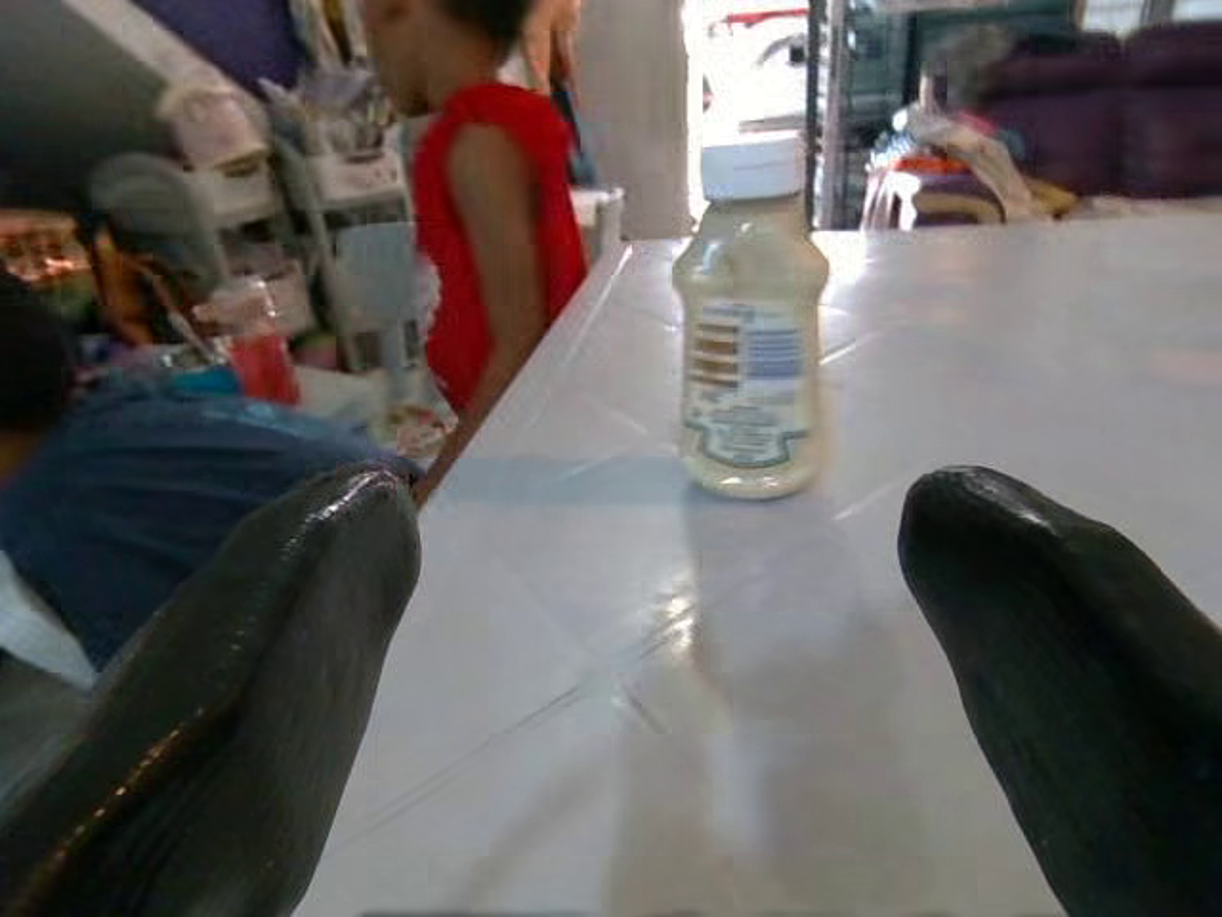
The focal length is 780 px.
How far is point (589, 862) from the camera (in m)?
0.173
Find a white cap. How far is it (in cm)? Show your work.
Pixel: (749, 167)
Endpoints: (703, 166), (804, 166)
Apparent size = 804 - 703 = 101 px
True size ≈ 3.4 cm
Distance from the camera = focal length × true size / apparent size = 780 × 3.4 / 101 = 26.3 cm
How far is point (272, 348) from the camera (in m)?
1.089
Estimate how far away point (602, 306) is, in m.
0.624
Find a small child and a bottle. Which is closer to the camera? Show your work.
Small child: at (489, 170), depth ≈ 77.2 cm
Bottle: at (749, 276), depth ≈ 26.9 cm
Compare the depths: 26.9 < 77.2
Closer to the camera: bottle
